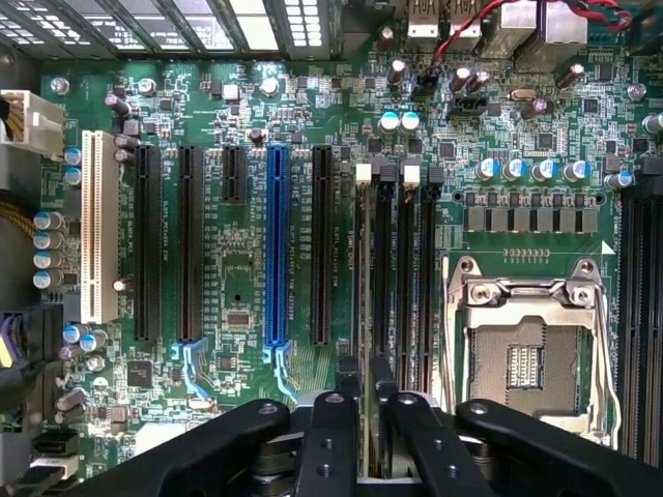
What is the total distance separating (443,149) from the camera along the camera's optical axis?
0.189 metres

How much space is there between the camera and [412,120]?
7.12 inches

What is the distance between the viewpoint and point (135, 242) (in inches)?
7.33

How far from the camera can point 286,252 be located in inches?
7.44

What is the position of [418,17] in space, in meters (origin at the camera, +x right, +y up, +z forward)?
(0.037, 0.101, 0.173)

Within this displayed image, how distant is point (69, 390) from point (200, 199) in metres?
0.112

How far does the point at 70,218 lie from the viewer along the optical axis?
0.624 feet

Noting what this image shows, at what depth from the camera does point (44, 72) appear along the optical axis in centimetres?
19.1

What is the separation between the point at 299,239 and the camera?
19.1 centimetres

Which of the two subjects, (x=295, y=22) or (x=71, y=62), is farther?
(x=71, y=62)

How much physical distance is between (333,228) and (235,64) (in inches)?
3.53

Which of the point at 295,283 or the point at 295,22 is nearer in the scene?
the point at 295,22

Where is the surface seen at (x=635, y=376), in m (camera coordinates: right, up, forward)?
(0.142, -0.057, 0.187)

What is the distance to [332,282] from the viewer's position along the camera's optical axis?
0.625 ft

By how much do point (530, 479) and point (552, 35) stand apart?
15.8 centimetres

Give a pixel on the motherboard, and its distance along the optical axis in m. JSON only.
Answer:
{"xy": [238, 280], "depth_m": 0.192}

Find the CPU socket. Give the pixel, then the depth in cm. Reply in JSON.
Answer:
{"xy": [523, 347], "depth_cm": 18.7}

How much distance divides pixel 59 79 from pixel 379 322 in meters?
0.188
